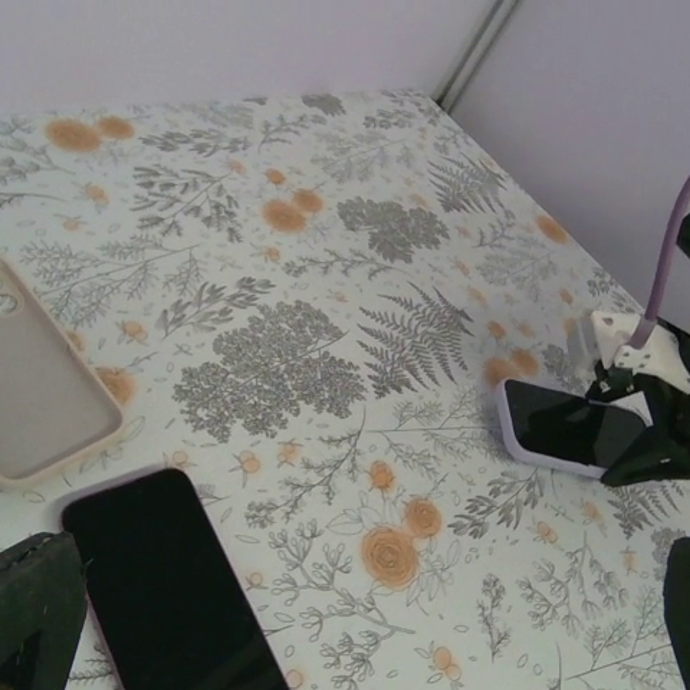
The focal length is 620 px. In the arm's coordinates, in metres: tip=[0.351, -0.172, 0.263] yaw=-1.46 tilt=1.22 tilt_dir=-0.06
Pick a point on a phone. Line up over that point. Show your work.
Phone: pixel (180, 631)
Spot straight below the gripper: below the picture
Gap right in the picture ≈ 0.009 m
Gap up in the picture ≈ 0.063 m
Picture right, in the arm's axes = (cos(yaw), sin(yaw)) = (cos(-1.46), sin(-1.46)) = (0.111, -0.994)
Picture up, in the arm's axes = (-sin(yaw), cos(yaw)) = (0.994, 0.111)
Move = gap right × picture right + gap up × picture up = 0.009 × (0.111, -0.994) + 0.063 × (0.994, 0.111) = (0.064, -0.002) m
New position = tip + move = (0.351, -0.172) + (0.064, -0.002) = (0.415, -0.174) m
Distance to move = √(0.064² + (-0.002)²) = 0.064 m
Lined up to begin with (within 0.02 m)? 0.064 ≥ 0.02, so no
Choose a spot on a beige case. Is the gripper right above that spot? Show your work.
Beige case: pixel (28, 406)
Spot straight below the gripper: below the picture
Gap right in the picture ≈ -0.099 m
Gap up in the picture ≈ 0.170 m
Picture right, in the arm's axes = (cos(yaw), sin(yaw)) = (cos(-1.46), sin(-1.46)) = (0.111, -0.994)
Picture up, in the arm's axes = (-sin(yaw), cos(yaw)) = (0.994, 0.111)
Move = gap right × picture right + gap up × picture up = -0.099 × (0.111, -0.994) + 0.170 × (0.994, 0.111) = (0.158, 0.117) m
New position = tip + move = (0.351, -0.172) + (0.158, 0.117) = (0.509, -0.055) m
Distance to move = √(0.158² + 0.117²) = 0.197 m
Lined up (within 0.02 m)? 0.197 ≥ 0.02, so no
